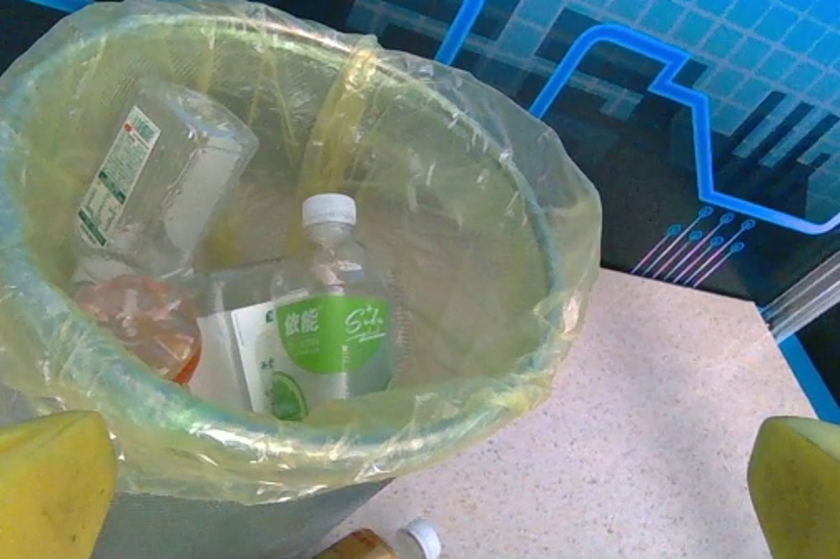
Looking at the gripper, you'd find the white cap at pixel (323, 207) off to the left in this shot.
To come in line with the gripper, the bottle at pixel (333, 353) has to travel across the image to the right.
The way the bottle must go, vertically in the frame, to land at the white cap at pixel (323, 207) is up.
